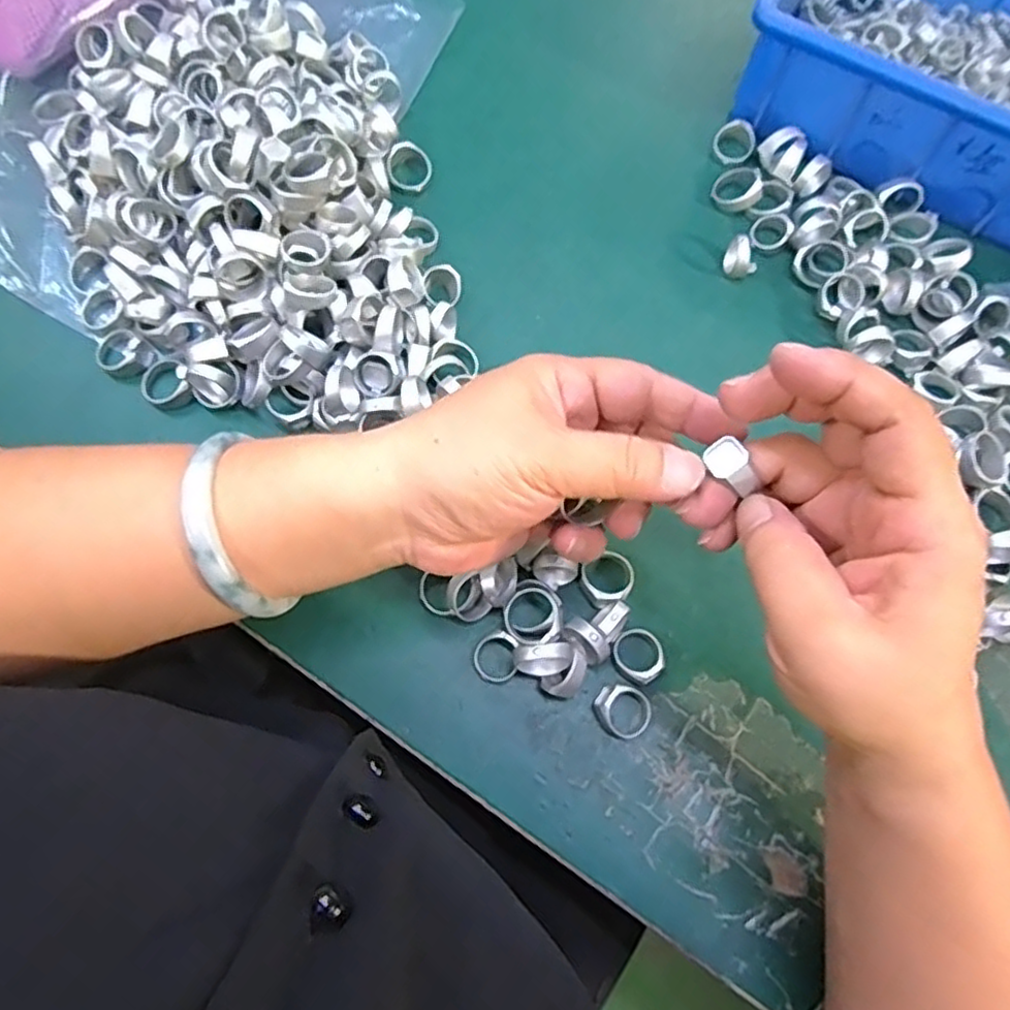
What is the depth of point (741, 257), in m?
0.371
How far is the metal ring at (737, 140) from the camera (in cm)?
40.8
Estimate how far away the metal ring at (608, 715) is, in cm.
29.9
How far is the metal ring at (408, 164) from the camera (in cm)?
39.2
